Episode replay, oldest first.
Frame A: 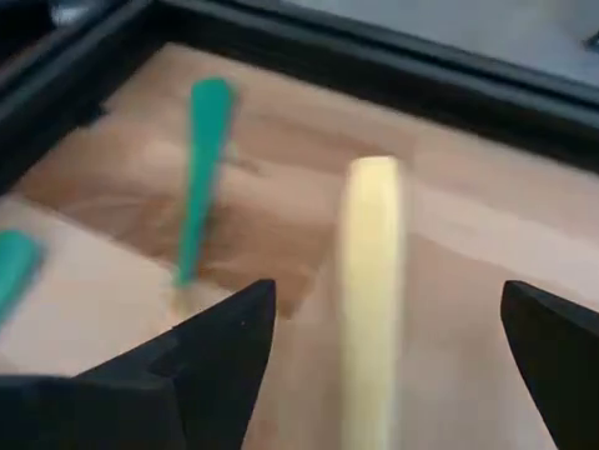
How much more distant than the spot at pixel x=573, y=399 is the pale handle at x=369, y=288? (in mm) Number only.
58
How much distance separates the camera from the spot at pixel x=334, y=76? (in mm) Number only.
167
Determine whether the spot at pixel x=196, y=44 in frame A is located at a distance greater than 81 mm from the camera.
yes
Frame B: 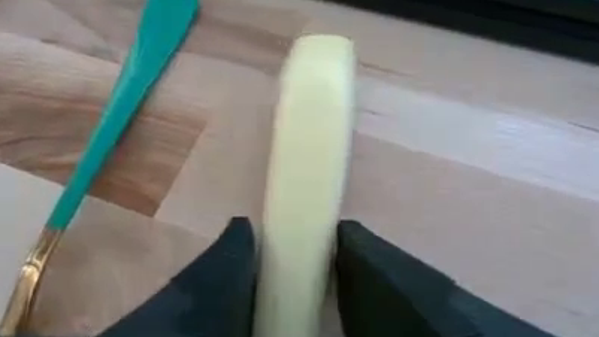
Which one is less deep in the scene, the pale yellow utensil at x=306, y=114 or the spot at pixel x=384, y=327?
spot at pixel x=384, y=327
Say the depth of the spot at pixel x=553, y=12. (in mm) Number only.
155
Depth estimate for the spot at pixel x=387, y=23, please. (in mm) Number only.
155
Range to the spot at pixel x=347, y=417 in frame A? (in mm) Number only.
105
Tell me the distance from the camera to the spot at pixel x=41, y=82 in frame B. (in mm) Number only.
127
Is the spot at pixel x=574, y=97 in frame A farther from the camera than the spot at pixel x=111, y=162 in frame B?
yes
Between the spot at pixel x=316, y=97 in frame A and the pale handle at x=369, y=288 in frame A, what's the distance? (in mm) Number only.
88
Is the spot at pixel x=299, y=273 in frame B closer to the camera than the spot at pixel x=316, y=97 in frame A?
yes
